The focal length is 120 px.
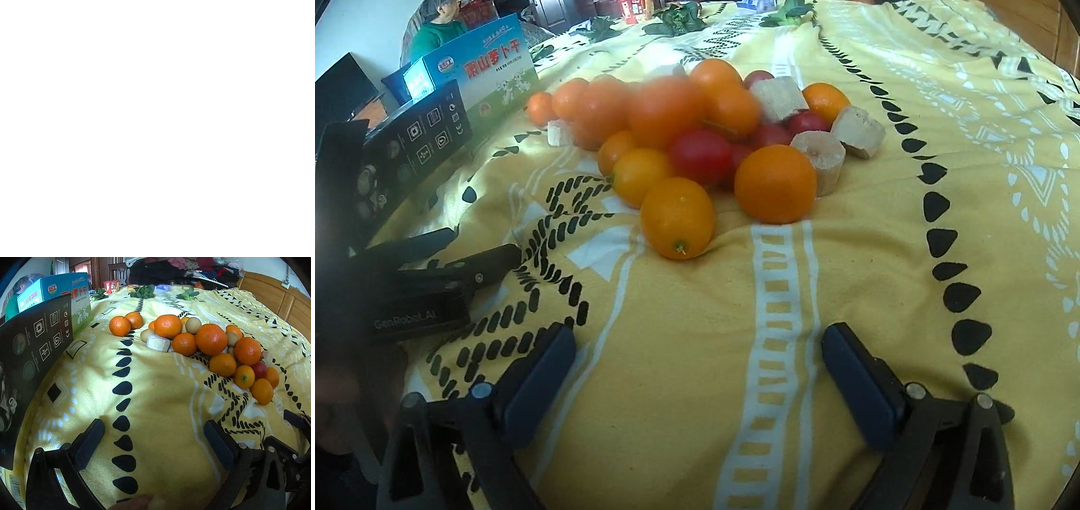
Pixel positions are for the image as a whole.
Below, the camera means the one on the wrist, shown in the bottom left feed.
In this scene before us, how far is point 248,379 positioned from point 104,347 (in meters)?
0.20

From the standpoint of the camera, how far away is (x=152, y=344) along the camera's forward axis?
6.40 inches

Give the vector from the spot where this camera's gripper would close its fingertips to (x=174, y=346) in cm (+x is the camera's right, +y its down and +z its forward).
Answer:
(2.7, -9.2, 3.3)

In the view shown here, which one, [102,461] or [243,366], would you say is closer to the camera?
[102,461]

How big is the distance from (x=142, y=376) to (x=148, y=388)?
0.047ft

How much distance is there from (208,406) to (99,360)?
0.429 feet

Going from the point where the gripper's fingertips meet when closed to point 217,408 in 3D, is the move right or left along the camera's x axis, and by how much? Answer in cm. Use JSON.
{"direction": "right", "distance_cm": 6.0}

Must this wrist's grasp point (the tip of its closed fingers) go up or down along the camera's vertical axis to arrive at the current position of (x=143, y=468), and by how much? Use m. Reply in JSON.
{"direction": "down", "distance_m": 0.022}

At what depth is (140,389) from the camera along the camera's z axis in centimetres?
10.9

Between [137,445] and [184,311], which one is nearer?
[137,445]

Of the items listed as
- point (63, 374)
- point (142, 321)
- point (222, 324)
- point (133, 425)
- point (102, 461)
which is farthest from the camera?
point (222, 324)

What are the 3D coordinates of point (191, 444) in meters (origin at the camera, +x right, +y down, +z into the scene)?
(0.027, 0.044, 0.081)

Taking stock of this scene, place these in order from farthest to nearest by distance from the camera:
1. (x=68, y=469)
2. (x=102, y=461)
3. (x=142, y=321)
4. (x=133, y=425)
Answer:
(x=142, y=321) > (x=133, y=425) > (x=102, y=461) > (x=68, y=469)

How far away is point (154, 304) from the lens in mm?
300

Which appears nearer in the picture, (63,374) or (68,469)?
(68,469)

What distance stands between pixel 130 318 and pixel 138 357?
12.7 centimetres

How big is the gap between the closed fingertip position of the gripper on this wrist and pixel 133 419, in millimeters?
42

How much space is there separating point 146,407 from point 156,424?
1.8cm

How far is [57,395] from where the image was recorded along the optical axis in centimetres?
9.9

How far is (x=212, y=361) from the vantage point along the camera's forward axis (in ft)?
0.47

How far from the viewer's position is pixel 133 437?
0.08 meters

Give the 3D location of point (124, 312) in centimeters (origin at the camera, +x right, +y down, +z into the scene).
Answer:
(-7.9, -19.1, 25.6)

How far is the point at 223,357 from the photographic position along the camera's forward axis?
13.4 cm

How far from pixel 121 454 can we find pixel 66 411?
0.07 m

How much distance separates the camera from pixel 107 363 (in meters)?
0.13

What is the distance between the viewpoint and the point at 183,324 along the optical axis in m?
0.16

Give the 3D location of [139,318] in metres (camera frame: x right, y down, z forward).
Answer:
(-0.031, -0.136, 0.208)
